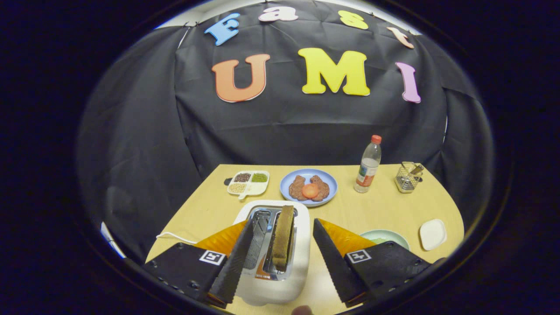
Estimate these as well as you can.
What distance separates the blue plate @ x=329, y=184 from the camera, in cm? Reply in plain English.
The estimated depth of the blue plate @ x=329, y=184 from the camera is 50.0 cm.

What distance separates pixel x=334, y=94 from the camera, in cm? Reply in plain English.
The estimated depth of pixel x=334, y=94 from the camera is 61.0 cm.

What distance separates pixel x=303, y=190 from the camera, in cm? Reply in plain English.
The estimated depth of pixel x=303, y=190 from the camera is 46.7 cm.

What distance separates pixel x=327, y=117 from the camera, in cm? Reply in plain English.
The estimated depth of pixel x=327, y=117 from the camera is 66.4 cm.

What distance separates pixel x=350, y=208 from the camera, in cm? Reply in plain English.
The estimated depth of pixel x=350, y=208 from the camera is 39.2 cm.

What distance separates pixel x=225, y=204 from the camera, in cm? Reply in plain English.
The estimated depth of pixel x=225, y=204 from the camera is 44.2 cm.

